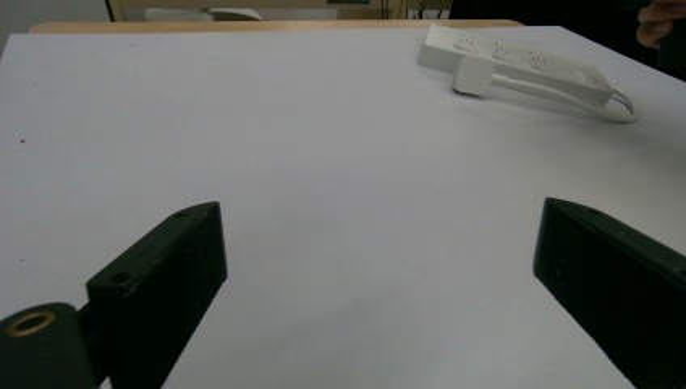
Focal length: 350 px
Operator: Is the plug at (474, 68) too broad to fit between fingers with a 20mm opening?
Robot: Yes.
Operator: Holding the camera still, in which sideways direction must the white power strip be moved to be centred in the image?
Robot: Left.
Operator: Looking through the camera, how would the plug at (474, 68) have to move, left/right, up/down and forward/back, to end up at the white power strip at (529, 67)? No need to be exact.
Robot: 76mm right, 15mm up, 36mm forward.
